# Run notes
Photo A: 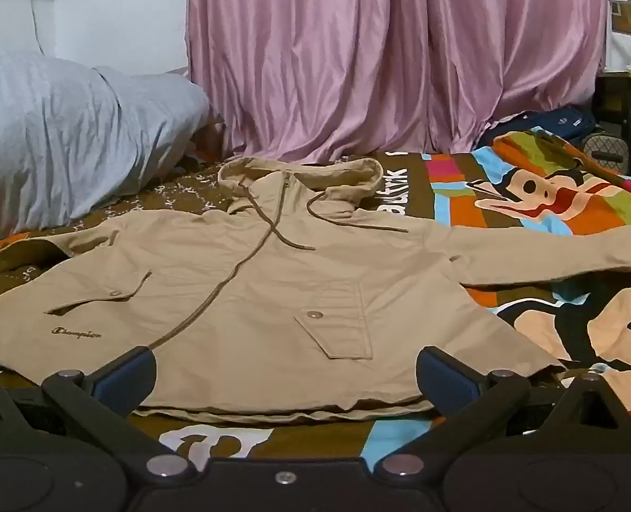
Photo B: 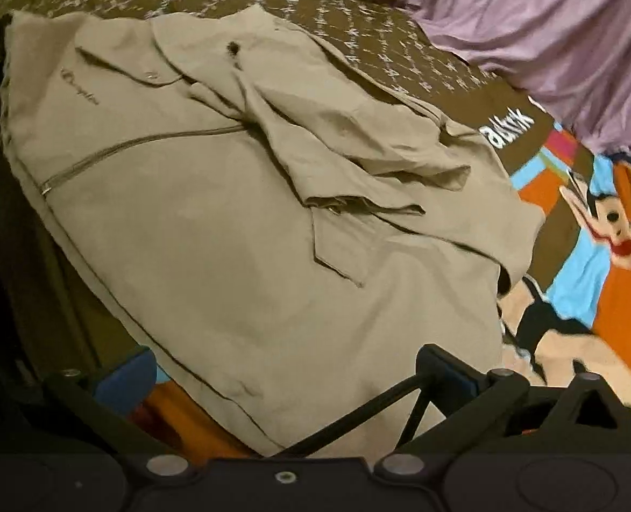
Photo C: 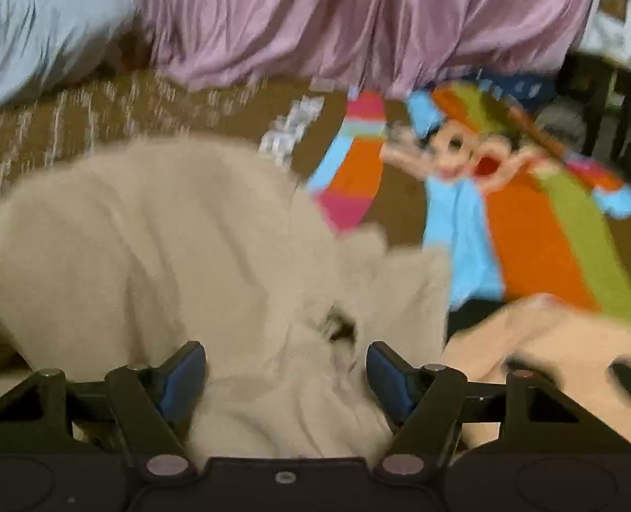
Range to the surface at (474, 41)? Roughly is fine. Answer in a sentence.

The camera is 1134 millimetres from the surface at (474, 41).

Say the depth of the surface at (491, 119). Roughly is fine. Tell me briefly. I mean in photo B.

Depth: 741 millimetres.

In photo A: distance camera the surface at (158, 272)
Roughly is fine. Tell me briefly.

About 509 millimetres from the camera.

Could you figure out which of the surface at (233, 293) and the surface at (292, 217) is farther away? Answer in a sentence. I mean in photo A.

The surface at (292, 217) is more distant.

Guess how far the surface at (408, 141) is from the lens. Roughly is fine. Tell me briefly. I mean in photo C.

690 millimetres or so.

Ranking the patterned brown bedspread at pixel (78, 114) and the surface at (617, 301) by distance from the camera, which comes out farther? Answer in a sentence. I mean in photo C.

The more distant is the patterned brown bedspread at pixel (78, 114).

